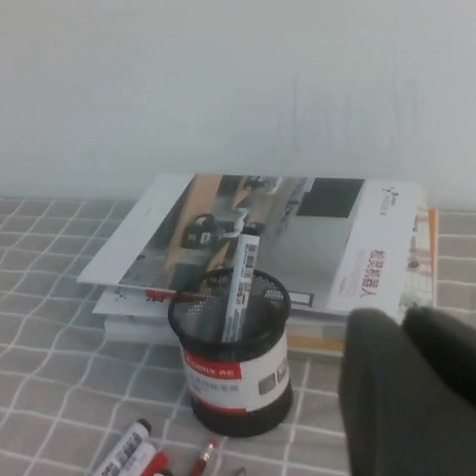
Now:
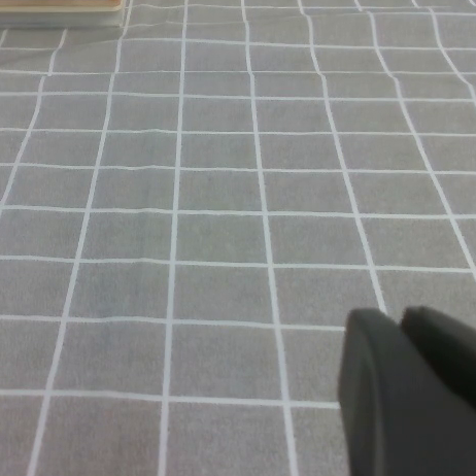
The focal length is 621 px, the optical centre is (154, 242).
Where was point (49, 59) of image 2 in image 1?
hidden
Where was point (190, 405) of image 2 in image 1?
out of view
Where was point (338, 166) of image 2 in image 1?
out of view
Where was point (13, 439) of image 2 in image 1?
out of view
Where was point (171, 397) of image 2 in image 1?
out of view
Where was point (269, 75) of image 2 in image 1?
out of view
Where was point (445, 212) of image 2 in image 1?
out of view
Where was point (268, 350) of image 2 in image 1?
out of view
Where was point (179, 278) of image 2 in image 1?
out of view
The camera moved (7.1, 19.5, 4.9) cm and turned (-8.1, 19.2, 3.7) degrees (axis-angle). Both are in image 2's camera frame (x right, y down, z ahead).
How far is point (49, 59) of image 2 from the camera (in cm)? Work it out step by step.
Same point in image 1: hidden, so can't triangulate
Estimated depth ≈ 47.1 cm
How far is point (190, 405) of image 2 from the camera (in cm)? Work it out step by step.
Same point in image 1: out of view, so can't triangulate
Estimated depth ≈ 24.9 cm
